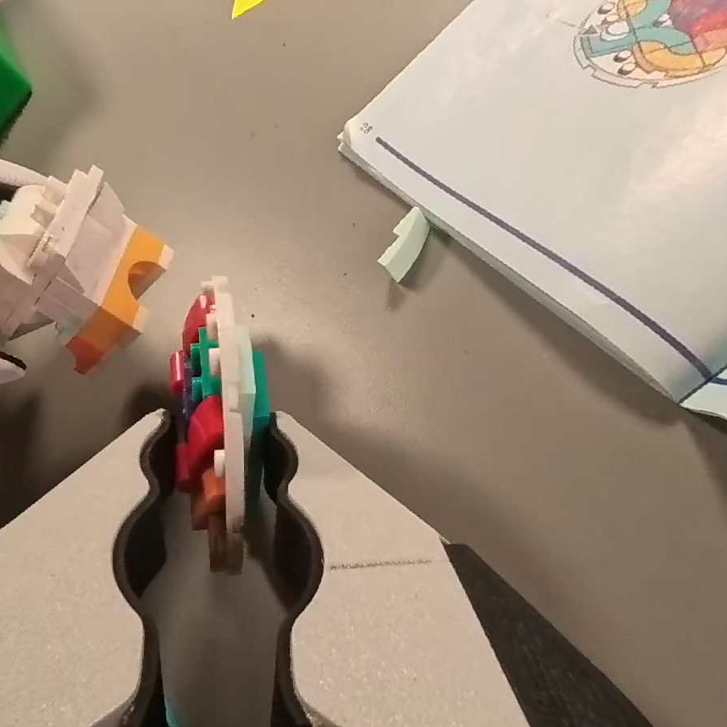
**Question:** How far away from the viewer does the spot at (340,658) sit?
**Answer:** 73 mm

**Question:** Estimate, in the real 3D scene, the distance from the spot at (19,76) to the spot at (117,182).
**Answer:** 151 mm

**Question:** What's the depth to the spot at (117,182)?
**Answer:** 277 mm

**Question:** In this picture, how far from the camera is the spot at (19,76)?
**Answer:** 364 mm

